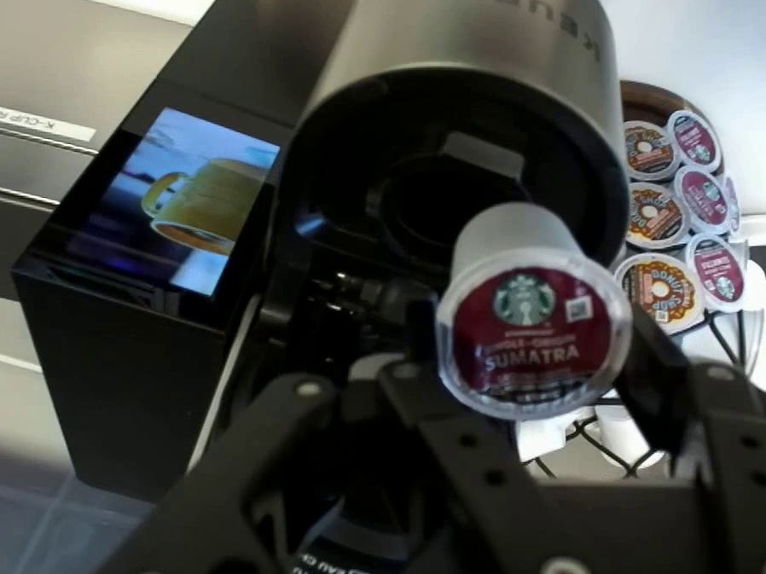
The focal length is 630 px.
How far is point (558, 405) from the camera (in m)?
0.152
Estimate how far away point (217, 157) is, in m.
0.289
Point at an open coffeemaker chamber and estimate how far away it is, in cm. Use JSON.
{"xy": [438, 200], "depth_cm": 22.2}
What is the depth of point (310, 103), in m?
0.204
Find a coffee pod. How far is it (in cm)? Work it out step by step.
Position in the image: (535, 331)
Edges: (446, 290), (630, 346)
Span in the image = sqrt((630 - 446)^2 + (346 - 290)^2) = 192 px
Actual span ≈ 4.6 cm
Depth = focal length * actual span / span in the image = 630 * 4.6 / 192 = 15.1 cm
